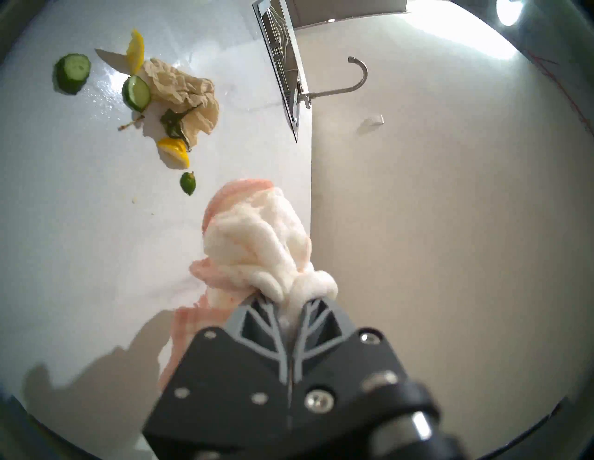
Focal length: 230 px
**Question:** Compute the norm of the vector from the surface at (494, 132) to the surface at (318, 279). (in cm)
**Answer:** 159

**Question:** Estimate how far from the lens the surface at (347, 95) is. (in cm)
**Answer:** 151

**Question:** Is the surface at (333, 164) at a shallower depth than the surface at (334, 40)?
**Answer:** Yes

**Question:** I'm trying to figure out if the surface at (176, 217) or the surface at (251, 45) is closer to the camera. Which?
**Answer:** surface at (176, 217)

